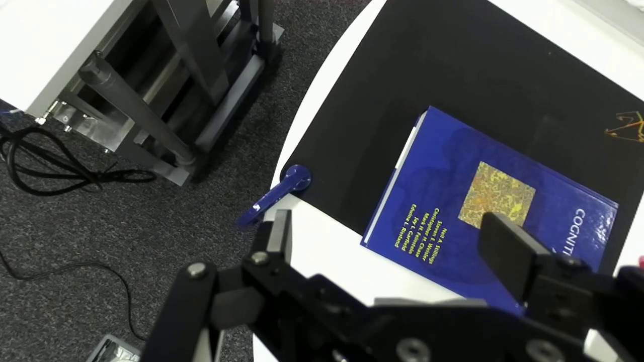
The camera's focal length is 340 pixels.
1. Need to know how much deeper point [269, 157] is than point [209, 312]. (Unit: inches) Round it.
~42 in
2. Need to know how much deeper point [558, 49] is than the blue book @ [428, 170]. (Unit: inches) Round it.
~4 in
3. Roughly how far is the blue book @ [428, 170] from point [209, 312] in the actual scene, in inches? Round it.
~13 in
